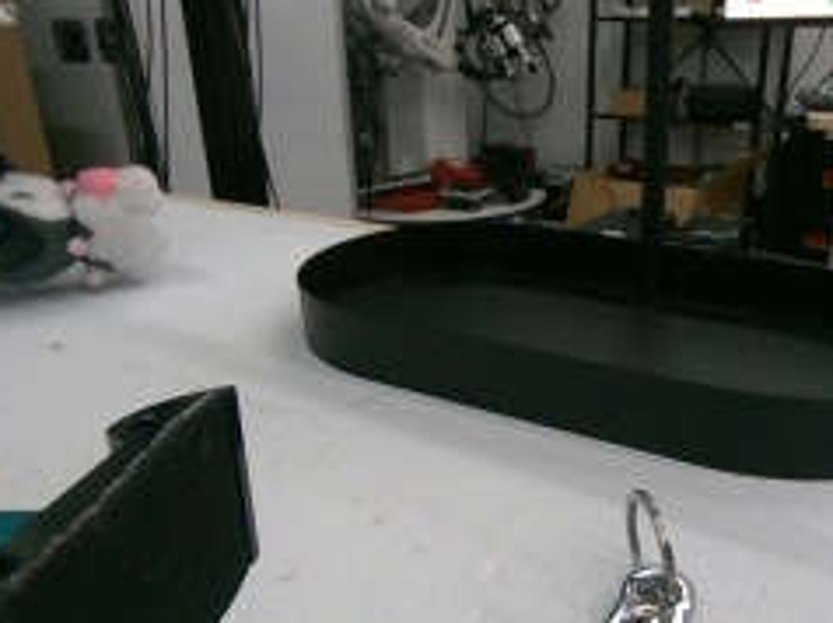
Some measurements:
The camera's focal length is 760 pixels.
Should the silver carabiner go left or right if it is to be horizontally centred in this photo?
left
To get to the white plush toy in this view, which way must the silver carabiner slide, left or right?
left
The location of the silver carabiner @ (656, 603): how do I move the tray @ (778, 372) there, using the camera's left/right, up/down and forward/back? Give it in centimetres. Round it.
7 left, 6 down, 13 back
